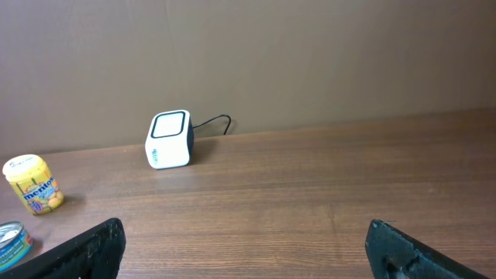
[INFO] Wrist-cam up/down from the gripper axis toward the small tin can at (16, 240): down
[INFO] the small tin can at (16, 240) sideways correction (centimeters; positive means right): -32.4
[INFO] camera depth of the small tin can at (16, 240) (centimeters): 35.1
